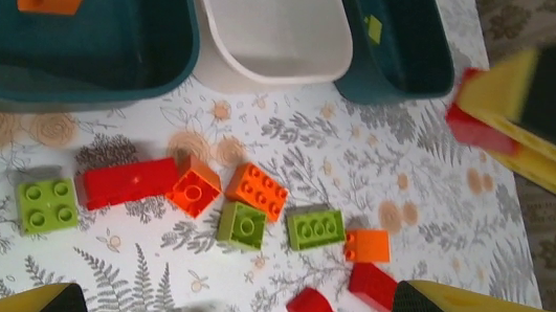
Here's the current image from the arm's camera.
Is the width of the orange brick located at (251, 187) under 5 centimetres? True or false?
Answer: true
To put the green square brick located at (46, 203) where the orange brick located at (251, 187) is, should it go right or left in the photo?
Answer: right
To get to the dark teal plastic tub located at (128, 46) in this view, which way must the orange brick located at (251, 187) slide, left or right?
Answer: left
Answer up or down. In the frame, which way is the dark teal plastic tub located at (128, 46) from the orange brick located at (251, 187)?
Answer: up
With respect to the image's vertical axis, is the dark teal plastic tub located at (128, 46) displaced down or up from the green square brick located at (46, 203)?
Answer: up
